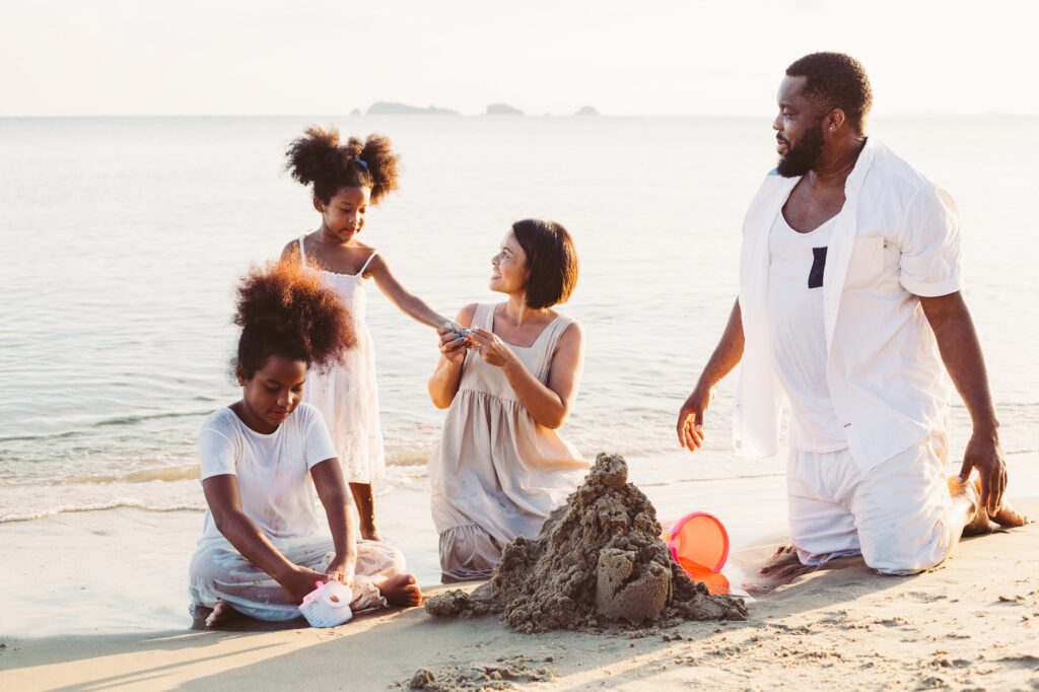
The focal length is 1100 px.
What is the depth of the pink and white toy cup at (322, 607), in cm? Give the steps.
Edges: (298, 606), (350, 606)
Physical size ≈ 18.1 cm
Apparent size = 350 − 298 = 52 px
Depth = focal length × physical size ÷ apparent size = 1100 × 18.1 ÷ 52 = 382.9 cm
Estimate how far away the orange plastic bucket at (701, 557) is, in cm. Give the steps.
Edges: (710, 513), (711, 592)
Physical size ≈ 32.5 cm
Apparent size = √((711 − 710)² + (592 − 513)²) = 79 px
Depth = focal length × physical size ÷ apparent size = 1100 × 32.5 ÷ 79 = 452.5 cm
